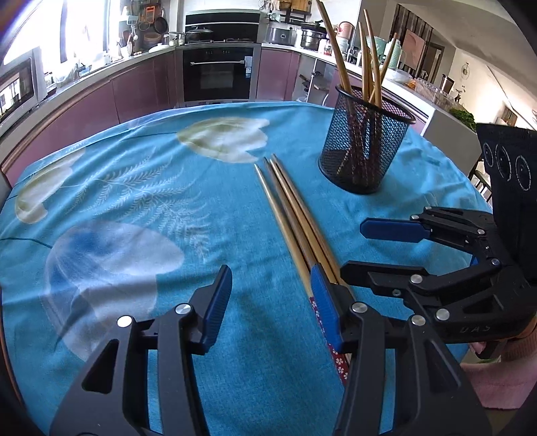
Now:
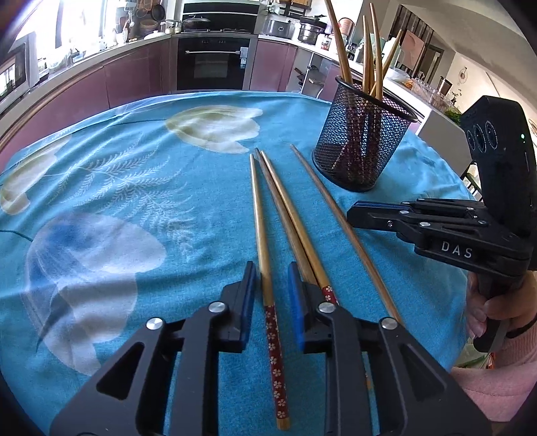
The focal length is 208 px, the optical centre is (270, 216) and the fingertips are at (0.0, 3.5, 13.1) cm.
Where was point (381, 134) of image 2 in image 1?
[382, 138]
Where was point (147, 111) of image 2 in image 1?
[158, 125]
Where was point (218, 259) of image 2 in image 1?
[232, 261]
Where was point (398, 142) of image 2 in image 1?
[398, 144]
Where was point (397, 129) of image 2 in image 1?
[396, 132]
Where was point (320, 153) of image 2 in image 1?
[325, 159]
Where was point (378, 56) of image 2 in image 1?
[375, 62]
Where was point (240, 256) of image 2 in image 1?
[253, 257]
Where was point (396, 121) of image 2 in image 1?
[395, 125]
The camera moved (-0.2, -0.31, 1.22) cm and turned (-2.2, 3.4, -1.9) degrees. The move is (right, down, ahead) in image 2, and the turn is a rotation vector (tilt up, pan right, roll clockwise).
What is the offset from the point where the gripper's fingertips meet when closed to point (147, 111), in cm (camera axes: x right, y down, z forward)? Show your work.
Match in image 1: (158, 125)
Lens distortion: too large to triangulate
Depth by eye ≈ 22.5 cm
Right of the camera ≈ -17.3 cm
Down from the camera ≈ -14.8 cm
From the fingertips = (right, down, depth) - fingertips = (-17.3, -14.8, 22.5) - (0.0, 3.5, 13.1) = (-17.3, -18.3, 9.4) cm
Would closing now pinch that exact spot? no
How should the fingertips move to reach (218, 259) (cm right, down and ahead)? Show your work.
Match in image 1: (232, 261)
Lens distortion: small
Without the rotation = (232, 261) rotated by (2.2, -3.4, 1.9) degrees = (218, 252)
Parallax in y = 252 - 259 = -7 px, too small to triangulate
Depth by eye ≈ 13.0 cm
Right of the camera ≈ -3.4 cm
Down from the camera ≈ 2.8 cm
From the fingertips = (right, down, depth) - fingertips = (-3.4, 2.8, 13.0) - (0.0, 3.5, 13.1) = (-3.4, -0.7, -0.1) cm
Would closing now pinch that exact spot? maybe
